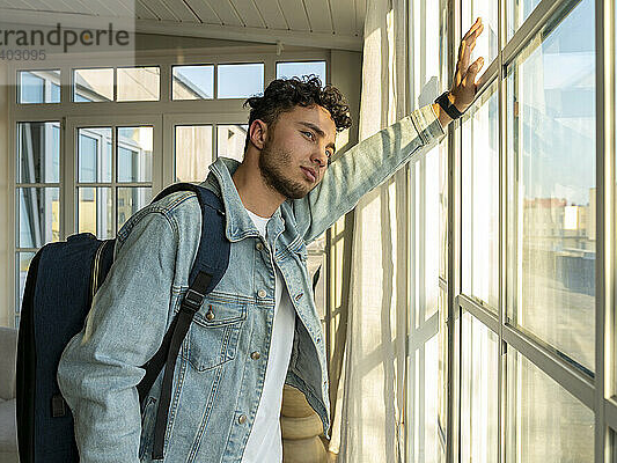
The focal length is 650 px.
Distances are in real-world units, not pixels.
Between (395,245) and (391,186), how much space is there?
0.25m

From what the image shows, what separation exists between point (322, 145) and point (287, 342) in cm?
50

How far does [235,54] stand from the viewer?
183 inches

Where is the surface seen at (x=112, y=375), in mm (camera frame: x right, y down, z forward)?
(-397, 292, 1317)

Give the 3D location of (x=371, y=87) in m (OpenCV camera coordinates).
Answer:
(0.27, -0.61, 2.77)

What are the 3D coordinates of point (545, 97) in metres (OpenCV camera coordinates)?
(0.36, -0.20, 0.98)

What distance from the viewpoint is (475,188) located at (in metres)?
1.61

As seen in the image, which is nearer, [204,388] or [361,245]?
[204,388]

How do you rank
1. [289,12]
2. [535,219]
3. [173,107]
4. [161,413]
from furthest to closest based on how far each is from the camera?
[173,107] > [289,12] > [161,413] > [535,219]

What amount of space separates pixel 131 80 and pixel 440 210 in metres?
3.29

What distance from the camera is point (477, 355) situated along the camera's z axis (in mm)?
1593

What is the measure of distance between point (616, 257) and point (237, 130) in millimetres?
4153

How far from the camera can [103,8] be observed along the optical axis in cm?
441

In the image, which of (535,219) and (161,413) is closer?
(535,219)

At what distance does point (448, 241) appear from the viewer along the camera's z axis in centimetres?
190

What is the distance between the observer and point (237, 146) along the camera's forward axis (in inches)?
184

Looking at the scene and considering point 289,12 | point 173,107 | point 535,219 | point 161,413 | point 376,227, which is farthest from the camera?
point 173,107

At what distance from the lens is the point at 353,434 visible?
89.7 inches

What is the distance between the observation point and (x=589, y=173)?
78cm

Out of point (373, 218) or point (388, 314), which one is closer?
point (388, 314)

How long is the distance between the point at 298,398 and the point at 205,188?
7.51 feet

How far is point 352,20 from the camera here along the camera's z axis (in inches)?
156

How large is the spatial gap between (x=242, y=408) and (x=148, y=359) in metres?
0.25
